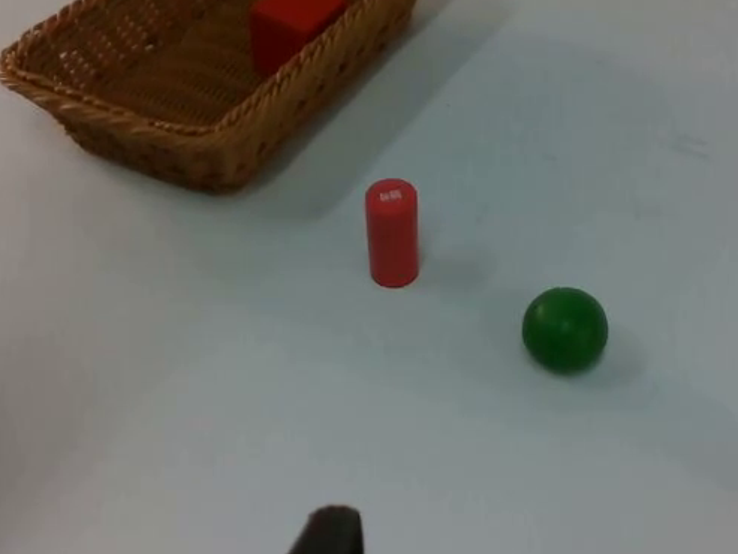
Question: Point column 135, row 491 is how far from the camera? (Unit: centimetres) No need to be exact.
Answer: approximately 45 centimetres

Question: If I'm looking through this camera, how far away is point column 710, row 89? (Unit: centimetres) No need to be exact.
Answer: approximately 64 centimetres

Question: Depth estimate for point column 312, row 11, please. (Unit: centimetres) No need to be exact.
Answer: approximately 61 centimetres

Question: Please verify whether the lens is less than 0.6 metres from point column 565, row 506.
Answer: yes

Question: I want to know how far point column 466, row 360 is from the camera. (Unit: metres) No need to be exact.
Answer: approximately 0.49 metres

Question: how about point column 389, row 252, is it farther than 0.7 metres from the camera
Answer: no

